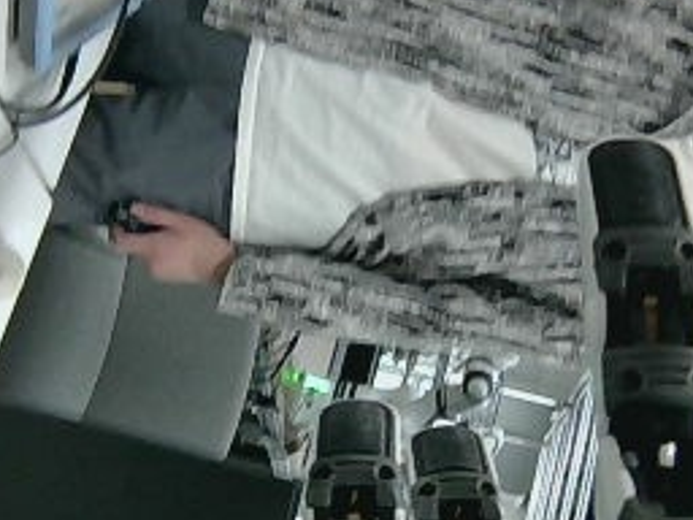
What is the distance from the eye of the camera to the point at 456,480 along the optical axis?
23.9cm

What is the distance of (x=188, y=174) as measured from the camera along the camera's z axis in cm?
146.1

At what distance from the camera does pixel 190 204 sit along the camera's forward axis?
147.4 cm

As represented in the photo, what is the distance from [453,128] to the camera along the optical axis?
142.1cm

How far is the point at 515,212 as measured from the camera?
4.664 ft

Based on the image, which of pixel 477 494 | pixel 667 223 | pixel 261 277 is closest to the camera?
pixel 667 223

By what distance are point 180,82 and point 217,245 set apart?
192 millimetres

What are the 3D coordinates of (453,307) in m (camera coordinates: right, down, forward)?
(0.125, 0.055, 1.461)

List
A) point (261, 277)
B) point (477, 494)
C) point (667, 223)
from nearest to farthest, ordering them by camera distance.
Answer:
point (667, 223)
point (477, 494)
point (261, 277)

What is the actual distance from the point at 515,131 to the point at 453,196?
0.101 metres

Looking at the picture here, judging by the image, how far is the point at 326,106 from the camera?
4.686 ft

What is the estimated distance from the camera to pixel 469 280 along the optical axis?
4.814ft

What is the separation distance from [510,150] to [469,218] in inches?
3.49

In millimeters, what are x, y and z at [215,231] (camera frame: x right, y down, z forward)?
(-154, -33, 1486)

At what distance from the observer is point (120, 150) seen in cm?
145.6

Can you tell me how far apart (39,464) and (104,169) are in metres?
0.835

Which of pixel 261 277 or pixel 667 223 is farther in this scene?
pixel 261 277

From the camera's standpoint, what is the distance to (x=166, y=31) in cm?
145.6

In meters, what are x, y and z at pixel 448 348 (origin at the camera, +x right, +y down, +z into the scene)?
(0.119, 0.104, 1.470)

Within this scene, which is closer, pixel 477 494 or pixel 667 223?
pixel 667 223

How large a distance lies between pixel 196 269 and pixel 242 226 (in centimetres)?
8.3

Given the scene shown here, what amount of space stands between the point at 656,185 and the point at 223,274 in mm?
1307

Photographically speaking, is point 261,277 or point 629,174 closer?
point 629,174
